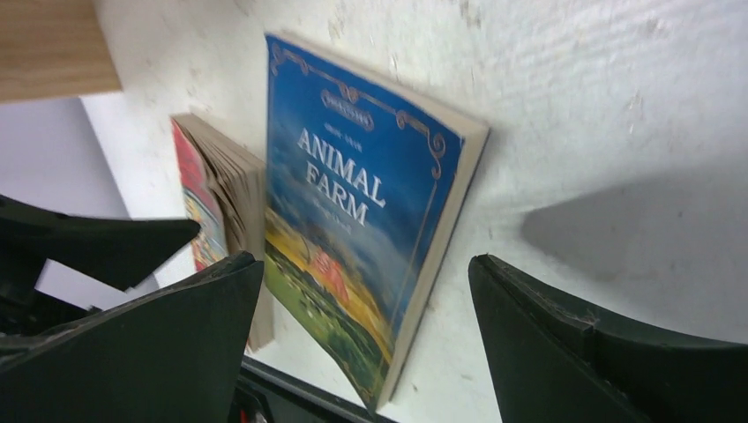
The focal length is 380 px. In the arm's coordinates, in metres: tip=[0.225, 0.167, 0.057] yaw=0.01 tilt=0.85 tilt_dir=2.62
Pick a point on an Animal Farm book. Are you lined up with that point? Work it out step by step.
Animal Farm book: pixel (375, 150)
Where the gripper would land if it went straight down: (424, 223)
Offset right in the image ≈ -0.034 m
Offset up in the image ≈ 0.026 m
Image right, in the arm's axes = (cos(yaw), sin(yaw)) = (cos(0.01), sin(0.01)) = (1.000, 0.010)
Image up, in the arm's axes = (-sin(yaw), cos(yaw)) = (-0.010, 1.000)
Move = offset right × image right + offset up × image up = -0.034 × (1.000, 0.010) + 0.026 × (-0.010, 1.000) = (-0.034, 0.026) m
New position = tip + move = (0.225, 0.167) + (-0.034, 0.026) = (0.191, 0.193) m
Length of the move = √((-0.034)² + 0.026²) = 0.043 m
Lined up (within 0.02 m)? 0.043 ≥ 0.02, so no
